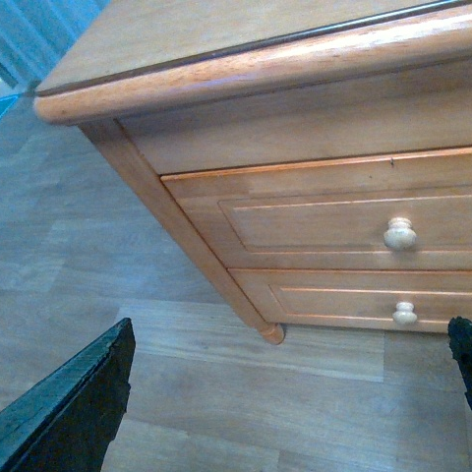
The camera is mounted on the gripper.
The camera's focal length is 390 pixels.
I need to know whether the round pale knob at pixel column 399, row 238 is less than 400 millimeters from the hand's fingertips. yes
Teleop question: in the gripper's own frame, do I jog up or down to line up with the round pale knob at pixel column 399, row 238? down
